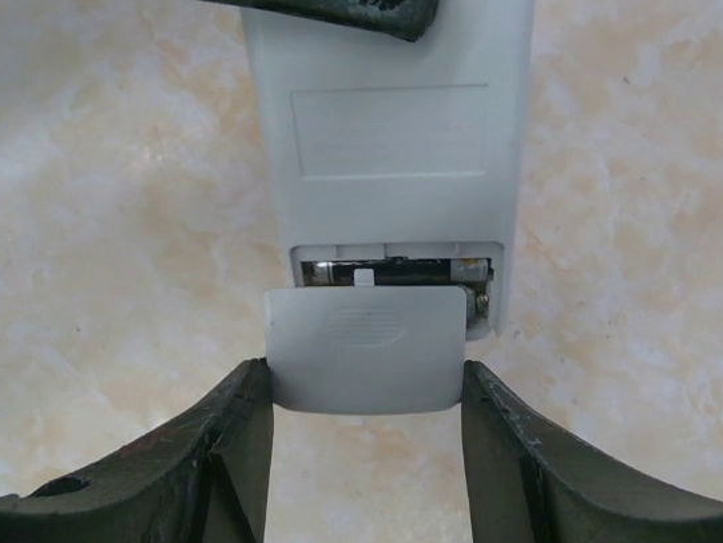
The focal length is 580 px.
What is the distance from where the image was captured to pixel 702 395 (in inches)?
11.78

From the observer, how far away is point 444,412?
0.294m

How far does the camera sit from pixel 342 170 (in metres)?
0.121

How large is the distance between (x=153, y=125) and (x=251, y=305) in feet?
0.356

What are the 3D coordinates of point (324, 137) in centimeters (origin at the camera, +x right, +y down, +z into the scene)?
(-0.7, -2.7, 11.7)

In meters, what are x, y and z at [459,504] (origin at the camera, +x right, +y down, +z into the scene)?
(0.050, 0.119, 0.288)

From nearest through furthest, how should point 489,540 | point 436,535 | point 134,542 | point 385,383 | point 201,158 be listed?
1. point 134,542
2. point 489,540
3. point 385,383
4. point 436,535
5. point 201,158

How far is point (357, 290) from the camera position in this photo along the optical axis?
0.432 ft

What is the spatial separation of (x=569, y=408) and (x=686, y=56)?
20.9cm

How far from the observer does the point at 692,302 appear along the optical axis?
1.001ft

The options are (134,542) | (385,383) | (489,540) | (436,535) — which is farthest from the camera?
(436,535)

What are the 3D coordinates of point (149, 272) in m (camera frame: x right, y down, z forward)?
(-0.108, 0.001, 0.299)

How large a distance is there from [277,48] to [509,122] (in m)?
0.046

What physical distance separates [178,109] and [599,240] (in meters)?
0.235

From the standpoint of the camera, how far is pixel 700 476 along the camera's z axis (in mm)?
294

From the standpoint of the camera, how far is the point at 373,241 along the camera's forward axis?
0.129 meters

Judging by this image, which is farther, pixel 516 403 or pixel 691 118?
pixel 691 118

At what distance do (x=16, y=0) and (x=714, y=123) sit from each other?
385 millimetres

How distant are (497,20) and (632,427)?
25.9 cm

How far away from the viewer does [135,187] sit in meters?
0.304

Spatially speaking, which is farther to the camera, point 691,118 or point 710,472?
point 691,118

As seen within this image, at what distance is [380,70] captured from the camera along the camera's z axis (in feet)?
0.355
